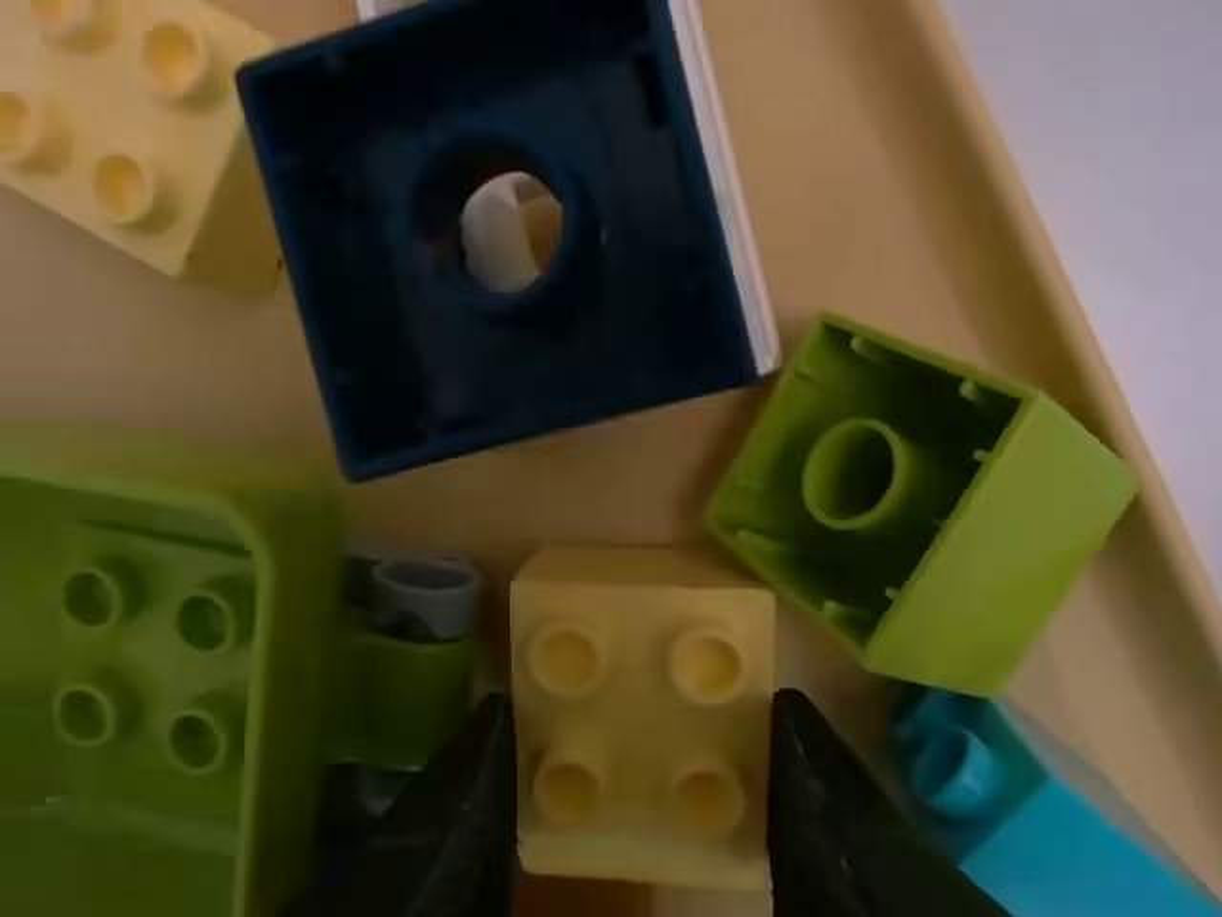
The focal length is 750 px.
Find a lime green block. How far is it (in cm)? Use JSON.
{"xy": [1014, 554], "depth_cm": 8.1}
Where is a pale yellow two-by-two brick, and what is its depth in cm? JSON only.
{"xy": [642, 719], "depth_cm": 8.9}
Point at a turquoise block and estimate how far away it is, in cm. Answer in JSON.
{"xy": [1072, 820], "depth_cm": 7.5}
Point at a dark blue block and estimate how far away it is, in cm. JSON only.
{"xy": [356, 289], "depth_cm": 6.6}
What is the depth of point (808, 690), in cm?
10.9
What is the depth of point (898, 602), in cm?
7.7
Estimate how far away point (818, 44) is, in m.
0.098
